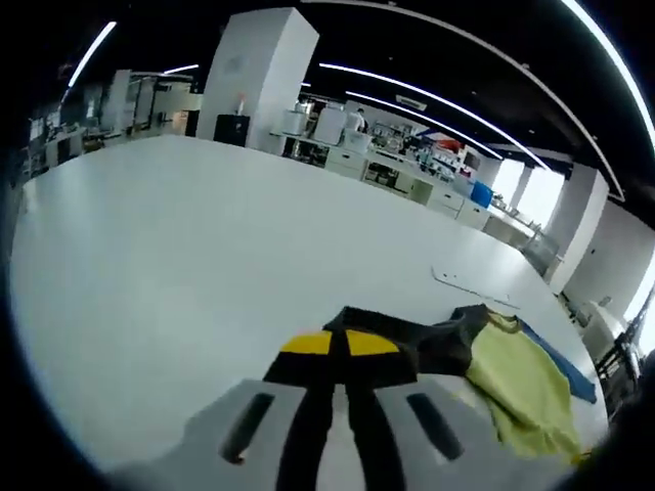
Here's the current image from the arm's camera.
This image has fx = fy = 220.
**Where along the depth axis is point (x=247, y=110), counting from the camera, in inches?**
80.4 inches

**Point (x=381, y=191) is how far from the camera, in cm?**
92.7 centimeters

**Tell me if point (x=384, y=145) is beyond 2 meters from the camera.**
Yes

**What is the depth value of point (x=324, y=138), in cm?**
214.5 centimeters

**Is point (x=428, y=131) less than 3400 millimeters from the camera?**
No

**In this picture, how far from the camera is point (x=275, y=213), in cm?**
48.6 centimeters

